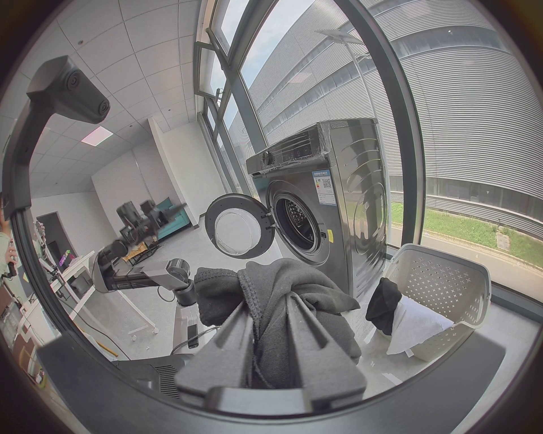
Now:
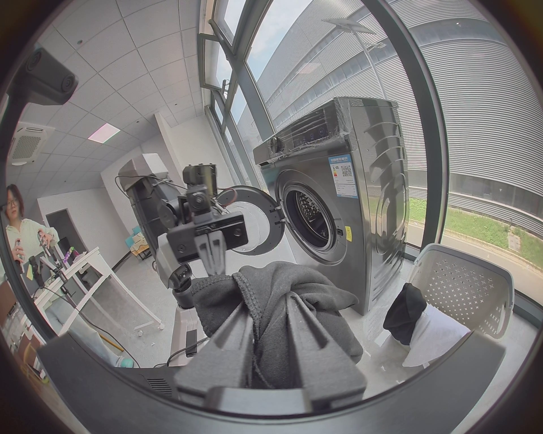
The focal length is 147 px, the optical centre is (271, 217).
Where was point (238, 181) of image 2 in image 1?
[228, 186]
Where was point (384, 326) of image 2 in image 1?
[367, 318]
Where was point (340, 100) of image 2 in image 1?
[322, 124]
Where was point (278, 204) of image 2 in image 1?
[269, 211]
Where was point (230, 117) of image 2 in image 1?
[222, 124]
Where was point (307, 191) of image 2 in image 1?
[294, 199]
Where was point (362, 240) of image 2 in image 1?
[342, 241]
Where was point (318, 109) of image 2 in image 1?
[304, 131]
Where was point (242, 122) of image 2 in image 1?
[234, 128]
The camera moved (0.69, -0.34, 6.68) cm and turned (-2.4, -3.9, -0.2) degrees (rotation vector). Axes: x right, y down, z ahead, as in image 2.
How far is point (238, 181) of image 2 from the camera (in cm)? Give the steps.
In image 1: (228, 186)
Lens distortion: small
Corrected for the turn = (228, 186) rotated by (2.4, 3.9, 0.2) degrees = (238, 180)
Shift in y = 180 − 181 = -1 px, too small to triangulate
Depth ≈ 439.0 cm
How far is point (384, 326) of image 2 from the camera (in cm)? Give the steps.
In image 1: (367, 318)
Lens distortion: too large to triangulate
Depth ≈ 31.7 cm
